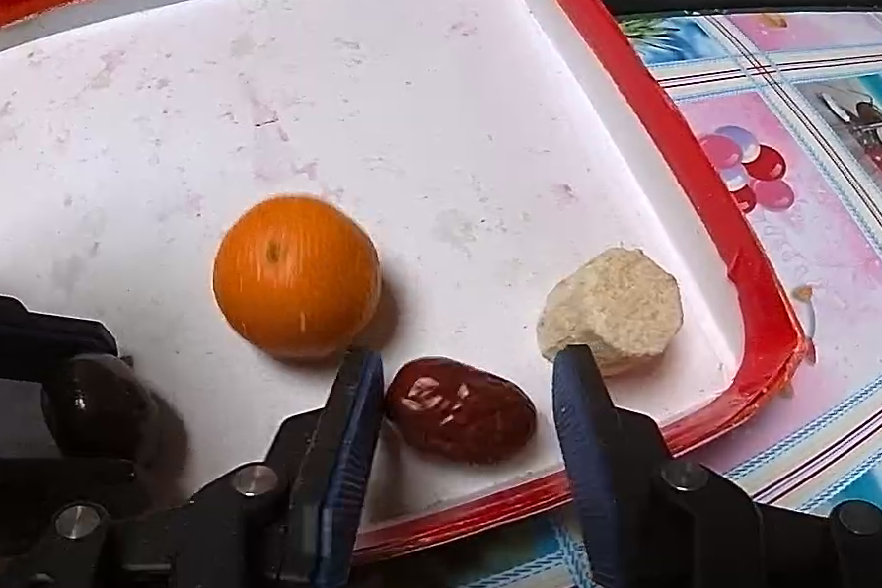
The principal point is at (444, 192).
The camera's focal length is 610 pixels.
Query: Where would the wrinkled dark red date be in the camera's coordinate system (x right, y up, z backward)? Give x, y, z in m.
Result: (0.000, -0.041, -0.117)
